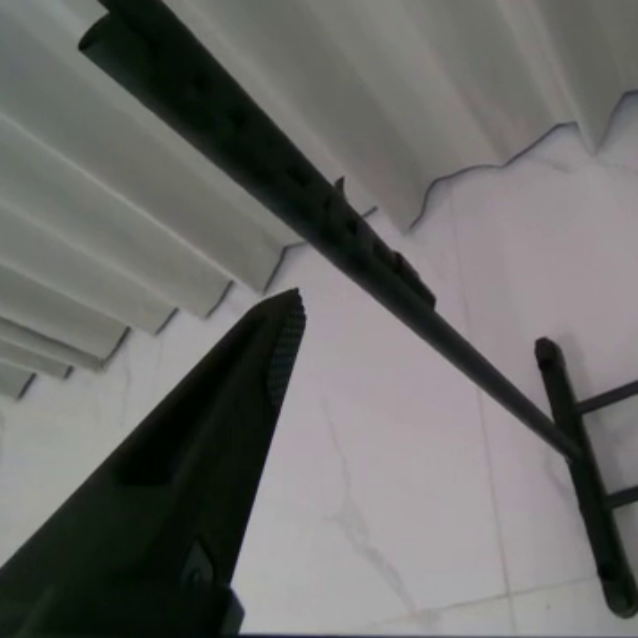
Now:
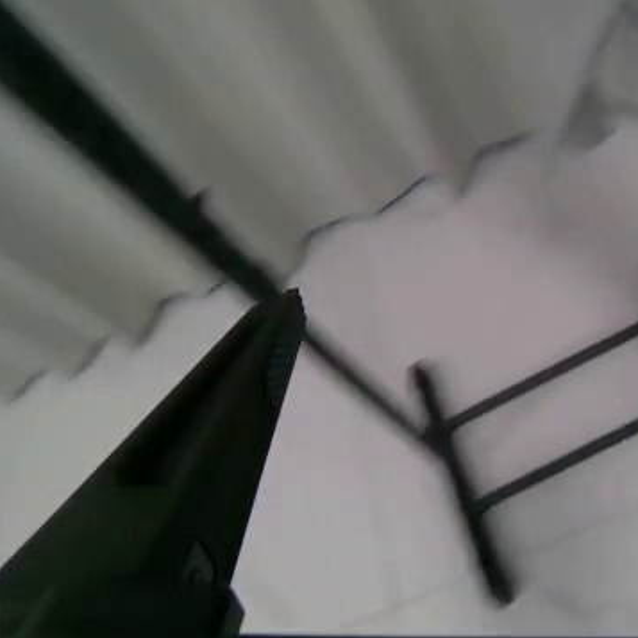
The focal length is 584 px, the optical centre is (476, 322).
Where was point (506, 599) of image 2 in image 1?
[630, 608]
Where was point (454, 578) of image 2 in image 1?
[575, 576]
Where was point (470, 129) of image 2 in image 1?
[618, 71]
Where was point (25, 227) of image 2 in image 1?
[164, 174]
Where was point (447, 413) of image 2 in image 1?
[576, 398]
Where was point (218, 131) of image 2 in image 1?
[347, 75]
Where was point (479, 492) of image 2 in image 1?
[605, 490]
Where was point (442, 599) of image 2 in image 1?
[560, 596]
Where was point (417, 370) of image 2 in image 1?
[544, 346]
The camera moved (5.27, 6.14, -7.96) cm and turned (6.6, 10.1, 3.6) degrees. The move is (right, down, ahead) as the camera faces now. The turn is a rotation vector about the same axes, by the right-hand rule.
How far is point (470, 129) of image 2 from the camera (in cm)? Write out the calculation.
Match in image 1: (618, 71)
Lens distortion: small
With the camera's turn undone = (618, 71) rotated by (-6.6, -10.1, -3.6) degrees = (496, 148)
Disparity in x = 496 - 470 = 26 px
Pixels from centre = 496 - 476 = 20 px
Depth = (focal length · move right - pixels from centre · move ahead) / disparity = (584 · 5.27 - 20 · (-7.96)) / 26 = (3077.68 - (-159.2)) / 26 = 3236.88 / 26 = 124.5 cm
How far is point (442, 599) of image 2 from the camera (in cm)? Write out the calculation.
Match in image 1: (560, 596)
Lens distortion: small
With the camera's turn undone = (560, 596) rotated by (-6.6, -10.1, -3.6) degrees = (478, 676)
Disparity in y = 676 - 599 = 77 px
Pixels from centre = 676 - 322 = 354 px
Depth = (focal length · move down - pixels from centre · move ahead) / disparity = (584 · 6.14 - 354 · (-7.96)) / 77 = (3585.76 - (-2817.84)) / 77 = 6403.6 / 77 = 83.2 cm
